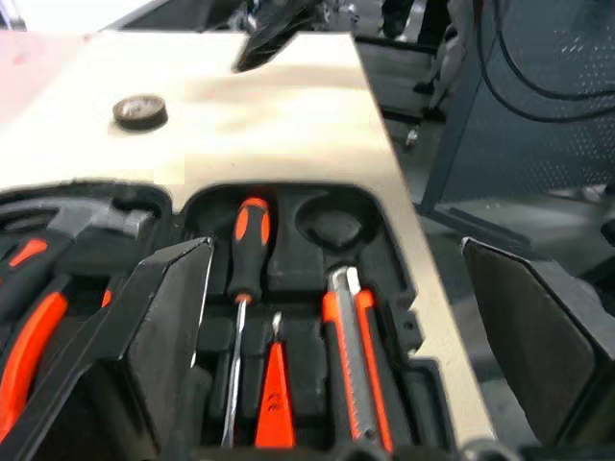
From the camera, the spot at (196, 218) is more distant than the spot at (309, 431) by 0.09m.
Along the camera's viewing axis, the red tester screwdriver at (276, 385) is 0.18m out.
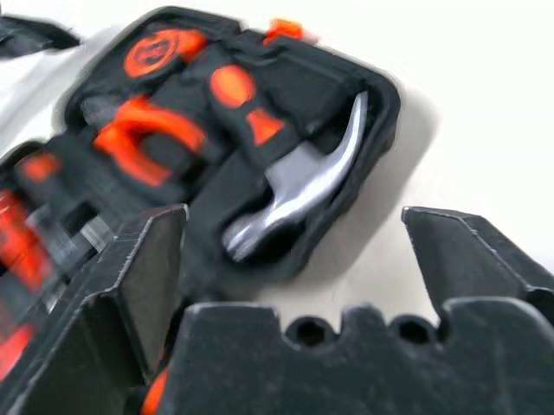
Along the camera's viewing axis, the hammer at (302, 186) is 0.17m out.
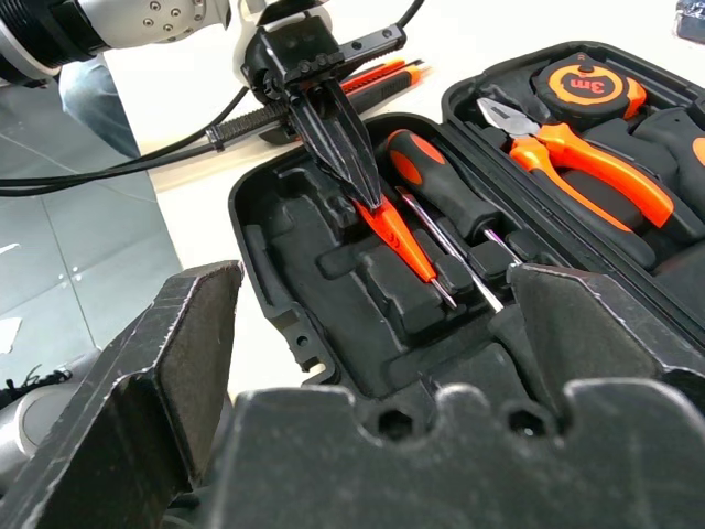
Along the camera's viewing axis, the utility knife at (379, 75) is 0.35m out.
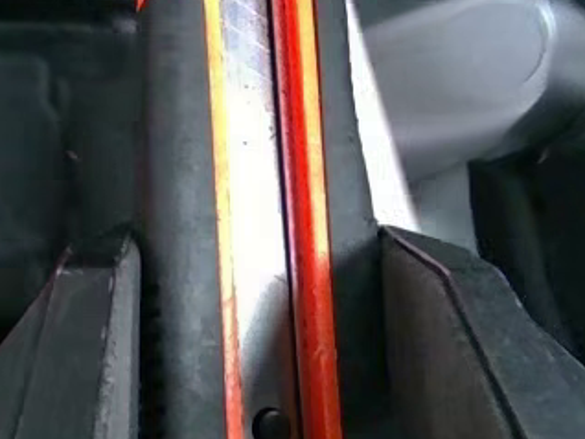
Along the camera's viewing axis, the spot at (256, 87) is 0.11m out.
